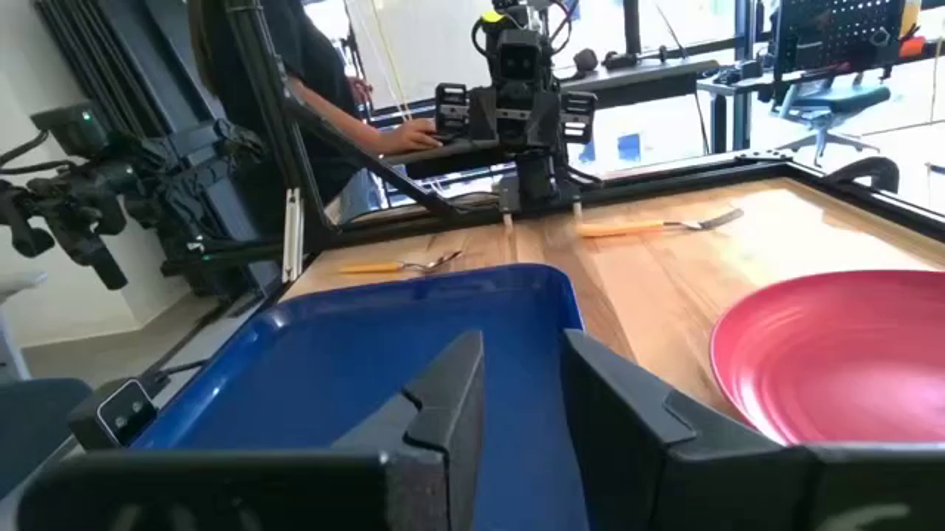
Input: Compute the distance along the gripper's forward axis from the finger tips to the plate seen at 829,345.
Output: ~0.207 m.
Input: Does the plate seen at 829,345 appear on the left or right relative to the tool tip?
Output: Right.
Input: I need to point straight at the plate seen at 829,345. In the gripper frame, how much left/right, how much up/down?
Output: Right by 0.241 m / down by 0.119 m.
